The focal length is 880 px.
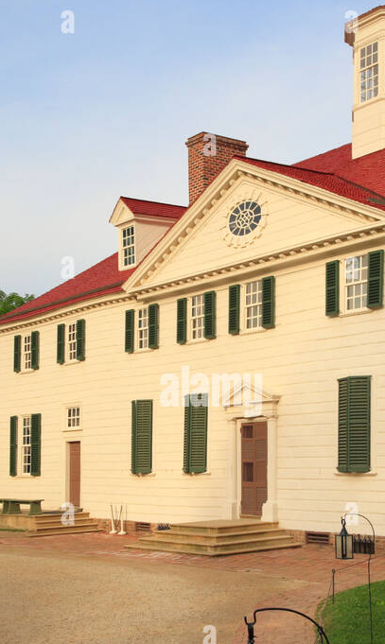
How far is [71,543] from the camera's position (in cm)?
2402

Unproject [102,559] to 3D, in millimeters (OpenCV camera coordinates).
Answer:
(-2041, 5354, 19534)

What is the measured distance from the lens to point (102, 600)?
13.3 metres

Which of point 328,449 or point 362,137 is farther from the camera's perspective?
point 362,137

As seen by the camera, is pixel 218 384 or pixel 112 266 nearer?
pixel 218 384

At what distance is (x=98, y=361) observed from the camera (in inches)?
1128

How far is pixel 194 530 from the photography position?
20.4m

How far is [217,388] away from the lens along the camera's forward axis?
23506 millimetres

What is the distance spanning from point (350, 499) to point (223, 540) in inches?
119

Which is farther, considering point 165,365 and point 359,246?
point 165,365

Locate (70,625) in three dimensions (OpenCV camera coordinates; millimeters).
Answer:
(-1644, 4060, 11483)

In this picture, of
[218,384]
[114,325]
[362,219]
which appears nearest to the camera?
[362,219]

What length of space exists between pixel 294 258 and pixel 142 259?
22.1ft

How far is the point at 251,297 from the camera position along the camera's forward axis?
75.5 feet

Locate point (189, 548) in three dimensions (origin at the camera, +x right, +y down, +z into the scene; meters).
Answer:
(-0.07, 5.23, 19.97)

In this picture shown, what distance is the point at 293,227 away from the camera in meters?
21.6

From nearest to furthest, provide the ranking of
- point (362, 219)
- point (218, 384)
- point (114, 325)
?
point (362, 219) → point (218, 384) → point (114, 325)

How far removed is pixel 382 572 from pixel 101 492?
45.1 feet

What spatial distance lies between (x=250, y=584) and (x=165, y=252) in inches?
509

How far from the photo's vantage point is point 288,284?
21817mm

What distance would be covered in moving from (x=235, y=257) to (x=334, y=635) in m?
14.5

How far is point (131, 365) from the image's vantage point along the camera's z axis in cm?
2713

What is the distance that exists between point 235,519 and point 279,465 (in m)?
1.97
